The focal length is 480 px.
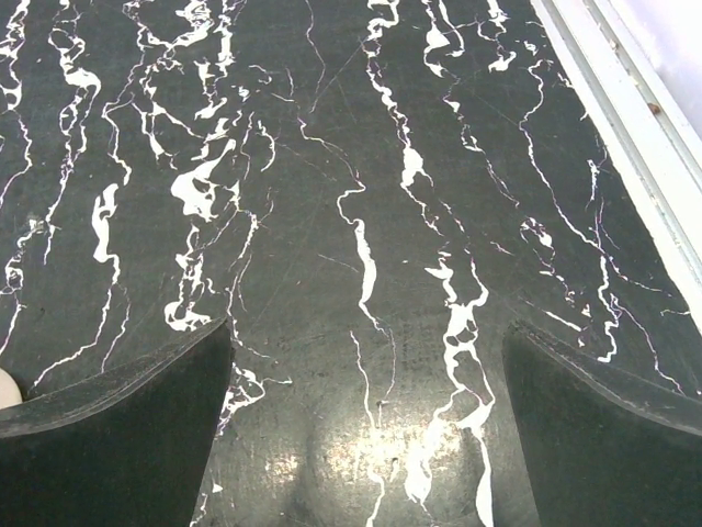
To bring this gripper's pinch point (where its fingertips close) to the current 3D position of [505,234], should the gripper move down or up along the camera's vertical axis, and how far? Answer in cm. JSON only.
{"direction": "up", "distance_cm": 3.6}

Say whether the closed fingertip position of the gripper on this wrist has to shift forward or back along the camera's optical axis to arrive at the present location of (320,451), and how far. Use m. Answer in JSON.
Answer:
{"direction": "forward", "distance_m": 0.056}

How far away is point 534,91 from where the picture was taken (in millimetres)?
293

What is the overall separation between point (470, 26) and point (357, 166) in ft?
0.468

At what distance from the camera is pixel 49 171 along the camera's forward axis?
0.298 meters

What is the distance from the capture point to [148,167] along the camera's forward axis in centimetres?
29.2

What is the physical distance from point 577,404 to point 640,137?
0.266m

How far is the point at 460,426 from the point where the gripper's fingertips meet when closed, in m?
0.086

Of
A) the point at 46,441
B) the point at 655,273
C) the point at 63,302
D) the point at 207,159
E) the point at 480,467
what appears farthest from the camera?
the point at 207,159

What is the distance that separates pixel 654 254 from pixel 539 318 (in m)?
0.072

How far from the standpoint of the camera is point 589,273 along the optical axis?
23.2cm

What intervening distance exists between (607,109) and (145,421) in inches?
12.72

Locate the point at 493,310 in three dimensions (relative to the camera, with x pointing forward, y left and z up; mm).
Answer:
(228, -69, -23)

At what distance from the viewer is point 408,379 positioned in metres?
0.217

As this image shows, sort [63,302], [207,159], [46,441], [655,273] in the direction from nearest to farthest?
[46,441] < [655,273] < [63,302] < [207,159]

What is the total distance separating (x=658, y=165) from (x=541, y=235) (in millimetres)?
107

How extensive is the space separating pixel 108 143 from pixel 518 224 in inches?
10.00

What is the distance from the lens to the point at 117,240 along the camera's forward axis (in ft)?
0.881

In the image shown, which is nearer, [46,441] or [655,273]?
[46,441]

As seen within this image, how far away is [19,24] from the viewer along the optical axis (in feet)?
1.226

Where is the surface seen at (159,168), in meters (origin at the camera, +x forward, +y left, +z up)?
(0.291, 0.115, 0.057)

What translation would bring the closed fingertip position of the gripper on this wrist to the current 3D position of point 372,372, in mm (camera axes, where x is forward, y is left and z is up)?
(70, -5, -30)

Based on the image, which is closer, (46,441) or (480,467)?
(46,441)

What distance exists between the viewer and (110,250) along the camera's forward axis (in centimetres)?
26.6

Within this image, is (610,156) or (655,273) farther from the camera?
(610,156)

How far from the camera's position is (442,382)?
0.214 metres

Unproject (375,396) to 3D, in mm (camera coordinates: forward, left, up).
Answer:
(214, -11, -60)
